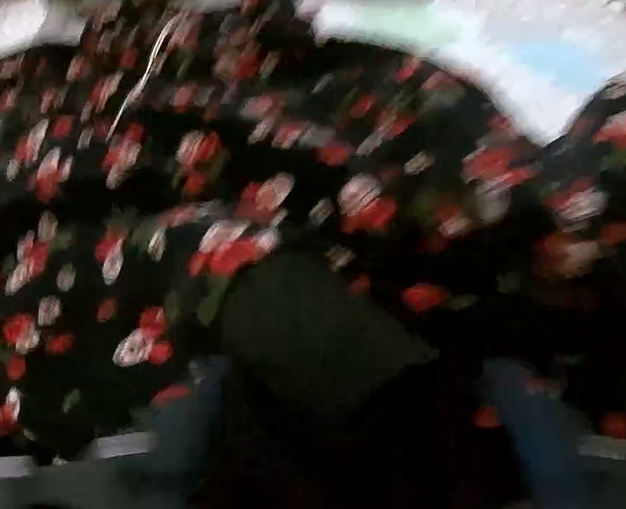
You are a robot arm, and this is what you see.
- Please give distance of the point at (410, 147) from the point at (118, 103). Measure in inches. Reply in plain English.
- The point at (410, 147) and the point at (118, 103) sit about 7.8 in from each other.
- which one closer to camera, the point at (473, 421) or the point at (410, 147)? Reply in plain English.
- Measured from the camera, the closer of the point at (473, 421) and the point at (410, 147) is the point at (473, 421).
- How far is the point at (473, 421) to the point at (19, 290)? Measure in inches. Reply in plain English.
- The distance of the point at (473, 421) from the point at (19, 290) is about 7.9 in.
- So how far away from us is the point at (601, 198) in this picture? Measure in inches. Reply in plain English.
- From where the picture was taken, the point at (601, 198) is about 5.2 in away.
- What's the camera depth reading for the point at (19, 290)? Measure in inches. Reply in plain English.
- The z-distance from the camera to the point at (19, 290) is 7.0 in.
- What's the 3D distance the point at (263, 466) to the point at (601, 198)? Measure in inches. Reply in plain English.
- Between the point at (263, 466) and the point at (601, 198), the distance is 5.9 in.
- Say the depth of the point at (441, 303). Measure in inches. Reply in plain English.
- From the viewpoint of this photo, the point at (441, 303) is 6.3 in away.
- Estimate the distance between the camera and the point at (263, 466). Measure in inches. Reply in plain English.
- As far as I can tell, the point at (263, 466) is 5.2 in from the camera.
